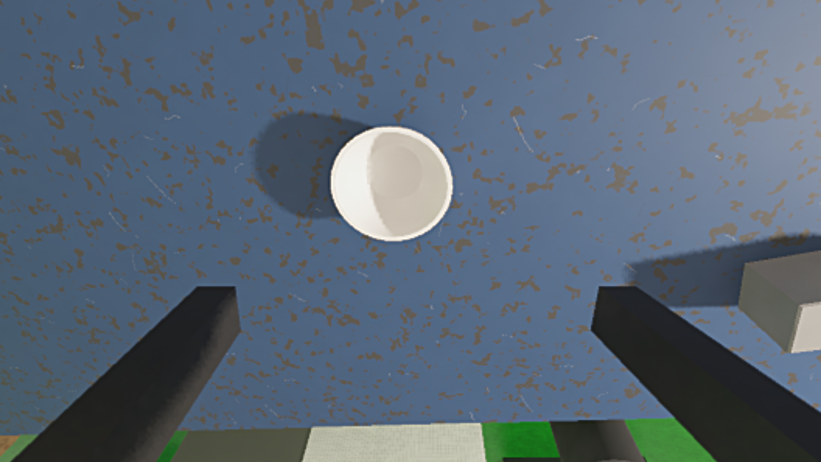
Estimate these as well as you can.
in-plane offset from the gripper axis to the spot at pixel (571, 27) - right: 108 mm, then up: 104 mm
the bowl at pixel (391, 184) observed depth - 293 mm
the bowl horizontal offset from tool tip - left: 3 mm
